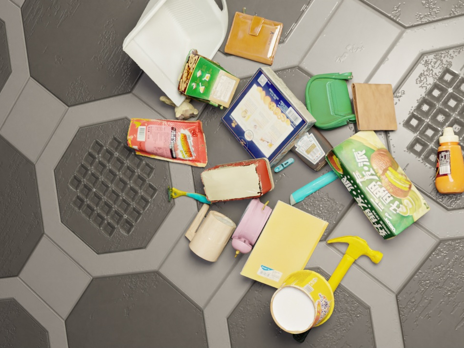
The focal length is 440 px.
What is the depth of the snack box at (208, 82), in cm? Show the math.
Opposite edges: (182, 69), (235, 90)
True size ≈ 14.0 cm
Apparent size = √((235 - 182)² + (90 - 69)²) = 57 px
Depth = focal length × true size / apparent size = 440 × 14.0 / 57 = 108.1 cm
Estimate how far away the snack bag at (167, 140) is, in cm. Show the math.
Opposite edges: (127, 142), (206, 145)
True size ≈ 20.7 cm
Apparent size = √((206 - 127)² + (145 - 142)²) = 79 px
Depth = focal length × true size / apparent size = 440 × 20.7 / 79 = 115.3 cm
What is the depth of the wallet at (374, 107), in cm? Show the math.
Opposite edges: (374, 83), (374, 130)
True size ≈ 10.9 cm
Apparent size = 130 - 83 = 47 px
Depth = focal length × true size / apparent size = 440 × 10.9 / 47 = 102.0 cm
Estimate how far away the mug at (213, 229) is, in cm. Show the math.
Opposite edges: (221, 213), (196, 254)
True size ≈ 12.5 cm
Apparent size = √((221 - 196)² + (254 - 213)²) = 48 px
Depth = focal length × true size / apparent size = 440 × 12.5 / 48 = 114.6 cm
